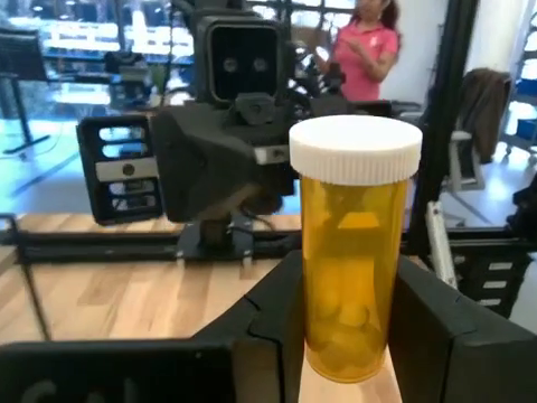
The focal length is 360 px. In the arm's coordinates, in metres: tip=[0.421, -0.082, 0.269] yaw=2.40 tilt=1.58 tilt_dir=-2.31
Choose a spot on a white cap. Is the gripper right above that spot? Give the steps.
White cap: pixel (355, 150)
Going straight down, the gripper lands: below the picture
Gap right in the picture ≈ -0.004 m
Gap up in the picture ≈ -0.031 m (as if seen from straight overhead; perspective puts the point's pixel above the landing spot)
Picture right, in the arm's axes = (cos(yaw), sin(yaw)) = (cos(2.40), sin(2.40)) = (-0.737, 0.675)
Picture up, in the arm's axes = (-sin(yaw), cos(yaw)) = (-0.675, -0.737)
Move = gap right × picture right + gap up × picture up = -0.004 × (-0.737, 0.675) + (-0.031) × (-0.675, -0.737) = (0.024, 0.020) m
Target = tip + move = (0.421, -0.082) + (0.024, 0.020) = (0.445, -0.062) m
Distance to move = √(0.024² + 0.020²) = 0.031 m
Lined up (within 0.02 m)? 0.031 ≥ 0.02, so no
